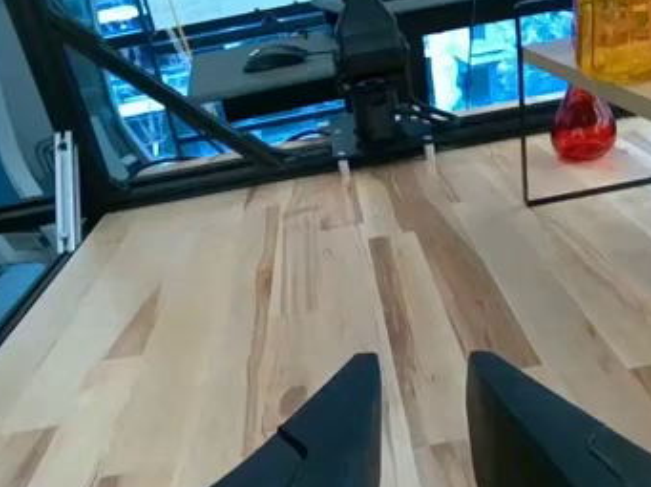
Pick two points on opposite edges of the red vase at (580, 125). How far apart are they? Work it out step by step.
True span ≈ 6.4 cm
Edges: (554, 125), (615, 125)
Span in the image = 615 - 554 = 61 px
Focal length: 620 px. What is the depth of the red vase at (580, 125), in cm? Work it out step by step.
Distance from the camera = focal length · true span / span in the image = 620 · 6.4 / 61 = 65.0 cm
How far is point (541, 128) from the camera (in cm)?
78.9
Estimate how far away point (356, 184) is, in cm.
72.7
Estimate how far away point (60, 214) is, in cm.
70.3
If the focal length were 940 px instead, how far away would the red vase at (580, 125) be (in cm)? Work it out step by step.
Distance from the camera = focal length · true span / span in the image = 940 · 6.4 / 61 = 98.6 cm
